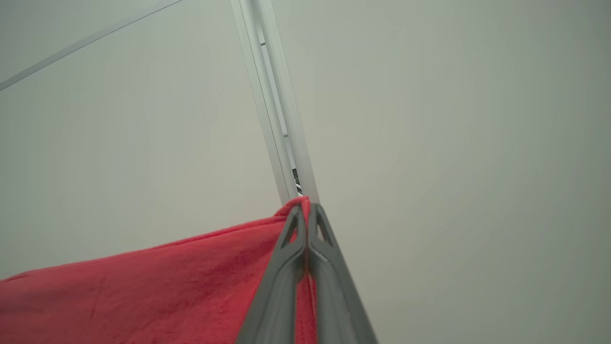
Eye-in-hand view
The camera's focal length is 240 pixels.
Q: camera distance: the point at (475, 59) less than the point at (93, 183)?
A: yes
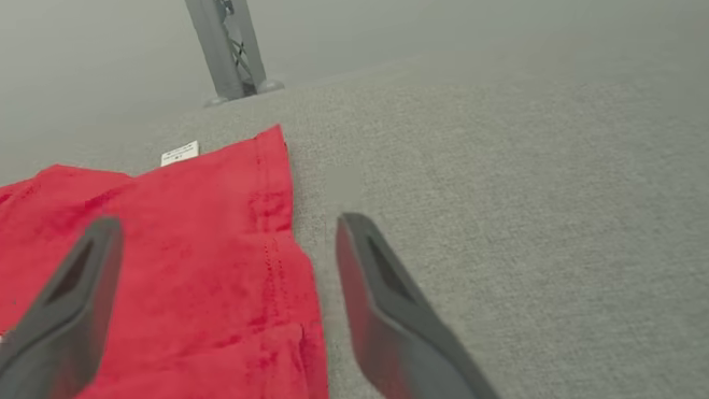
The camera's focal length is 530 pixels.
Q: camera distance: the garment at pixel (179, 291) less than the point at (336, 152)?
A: yes
